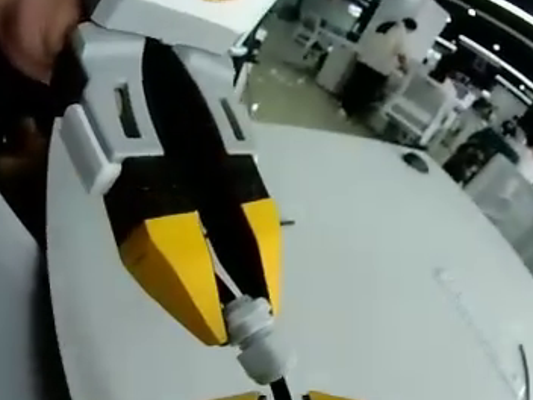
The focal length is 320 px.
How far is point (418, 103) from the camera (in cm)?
240.3
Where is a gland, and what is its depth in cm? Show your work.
Position in the image: (261, 344)
Endpoints: (238, 348), (277, 329)
Size in pixels = √((277 - 238)² + (348 - 329)²) = 43 px
Actual size ≈ 1.6 cm
Distance from the camera = focal length · actual size / size in pixels = 320 · 1.6 / 43 = 11.9 cm
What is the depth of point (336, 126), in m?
3.003
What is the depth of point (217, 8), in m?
0.108
